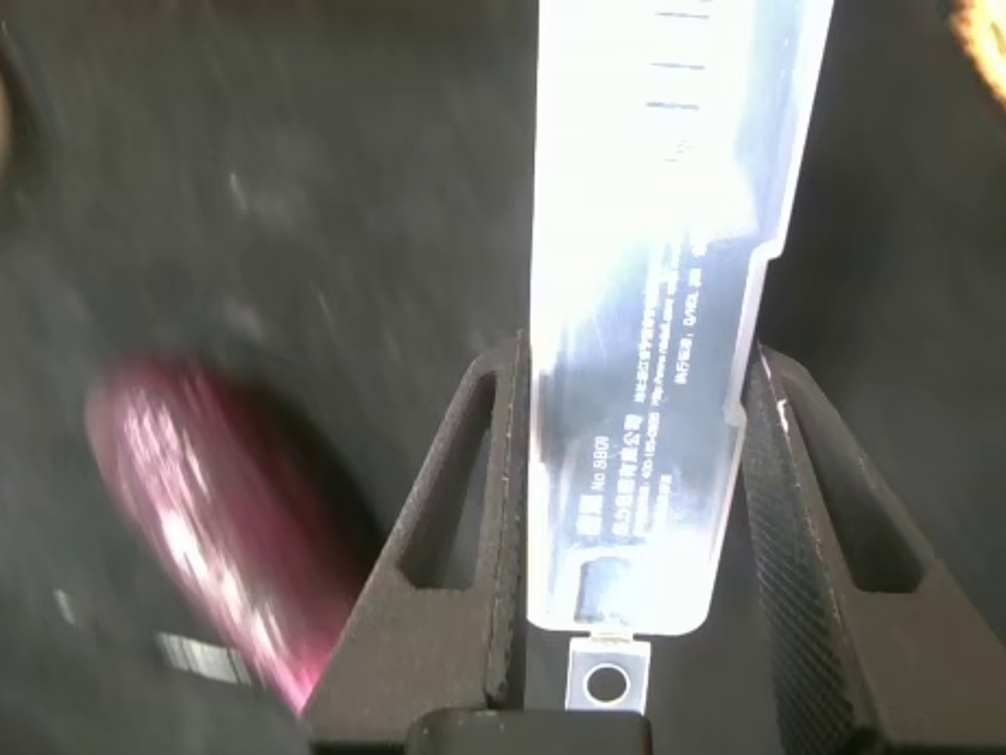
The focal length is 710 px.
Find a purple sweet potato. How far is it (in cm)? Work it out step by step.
Pixel: (208, 483)
Endpoints: (169, 569), (302, 470)
Apparent size = sqrt((302 - 169)^2 + (569 - 470)^2) = 166 px
True size: about 4.4 cm
Depth = focal length * true size / apparent size = 710 * 4.4 / 166 = 18.8 cm
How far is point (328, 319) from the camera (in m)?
0.195
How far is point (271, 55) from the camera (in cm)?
18.2
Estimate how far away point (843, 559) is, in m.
0.082
